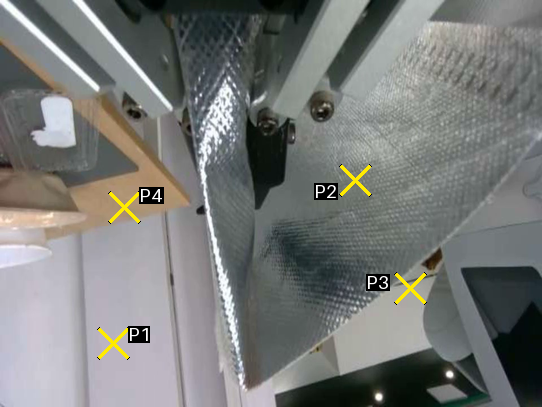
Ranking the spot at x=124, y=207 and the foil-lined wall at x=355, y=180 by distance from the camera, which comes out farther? spot at x=124, y=207
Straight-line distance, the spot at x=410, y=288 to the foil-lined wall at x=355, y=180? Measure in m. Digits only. 3.183
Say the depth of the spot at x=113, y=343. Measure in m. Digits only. 1.218
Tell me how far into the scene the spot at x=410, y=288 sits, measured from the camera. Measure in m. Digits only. 2.915
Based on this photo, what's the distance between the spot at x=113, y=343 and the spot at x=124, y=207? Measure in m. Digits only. 0.666
